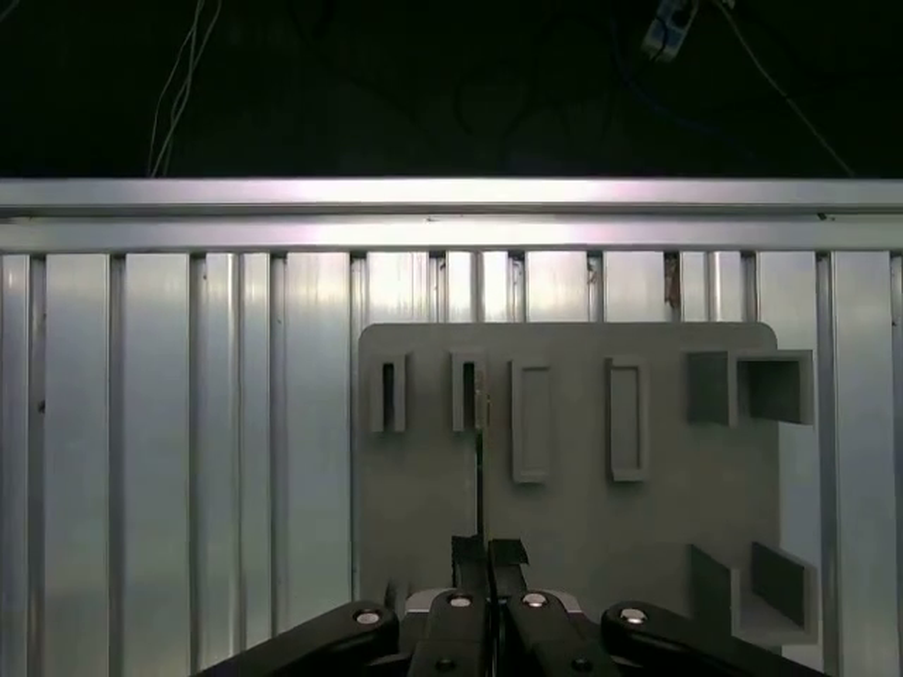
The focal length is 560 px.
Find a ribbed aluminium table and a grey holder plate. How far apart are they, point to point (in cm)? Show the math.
Ribbed aluminium table: at (171, 425), depth ≈ 27.4 cm
Grey holder plate: at (635, 536), depth ≈ 27.2 cm
Gap in the image plane ≈ 23.5 cm
Depth gap = 27.4 − 27.2 = 0.2 cm
Total distance = √(gap in the image plane² + depth gap²) = √(23.5² + 0.2²) = 23.5 cm
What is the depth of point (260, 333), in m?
0.279
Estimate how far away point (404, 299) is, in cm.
28.0
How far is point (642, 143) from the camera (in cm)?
113.7
